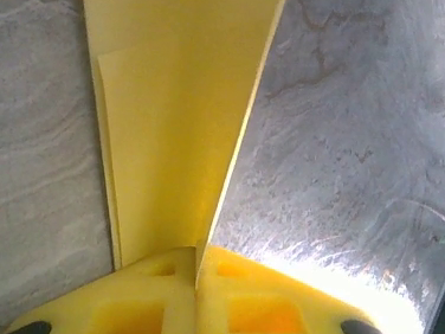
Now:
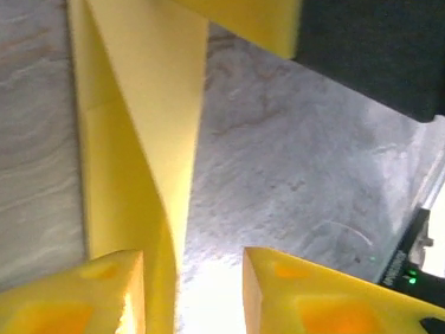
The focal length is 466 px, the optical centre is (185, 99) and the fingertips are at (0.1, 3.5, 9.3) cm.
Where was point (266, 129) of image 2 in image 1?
[325, 90]
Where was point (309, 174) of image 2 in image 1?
[377, 143]
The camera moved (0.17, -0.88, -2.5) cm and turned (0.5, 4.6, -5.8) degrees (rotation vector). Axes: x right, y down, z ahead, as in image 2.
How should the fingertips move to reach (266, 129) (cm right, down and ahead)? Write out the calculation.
In image 1: (325, 90)
Lens distortion: small
Without the rotation = (325, 90) rotated by (-0.5, -4.6, 5.8) degrees = (285, 106)
Parallax in y = 106 - 129 = -23 px
Pixels from centre = 106 - 99 = 7 px
Depth = (focal length × move down - pixels from centre × move ahead) / parallax = (466 × (-0.88) - 7 × (-2.5)) / (-23) = (-410.08 - (-17.5)) / (-23) = -392.58 / (-23) = 17.1 cm
Right of the camera = (x - centre x) × depth / focal length = (266 - 185) × 17.1 / 466 = 3.0 cm
Down from the camera = (y - centre y) × depth / focal length = (129 - 99) × 17.1 / 466 = 1.1 cm
From the fingertips = (right, down, depth) - fingertips = (3.0, 1.1, 17.1) - (0.1, 3.5, 9.3) = (2.9, -2.4, 7.8) cm
Between the fingers? no
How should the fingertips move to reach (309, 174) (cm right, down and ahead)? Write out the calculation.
In image 1: (377, 143)
Lens distortion: small
Without the rotation = (377, 143) rotated by (-0.5, -4.6, 5.8) degrees = (329, 163)
Parallax in x = 329 - 309 = 20 px
Pixels from centre = 329 - 185 = 144 px
Depth = (focal length × move right - pixels from centre × move ahead) / parallax = (466 × 0.17 - 144 × (-2.5)) / 20 = (79.22 - (-360)) / 20 = 439.22 / 20 = 22.0 cm
Right of the camera = (x - centre x) × depth / focal length = (309 - 185) × 22.0 / 466 = 5.9 cm
Down from the camera = (y - centre y) × depth / focal length = (174 - 99) × 22.0 / 466 = 3.5 cm
From the fingertips = (right, down, depth) - fingertips = (5.9, 3.5, 22.0) - (0.1, 3.5, 9.3) = (5.8, 0.0, 12.7) cm
Between the fingers? no
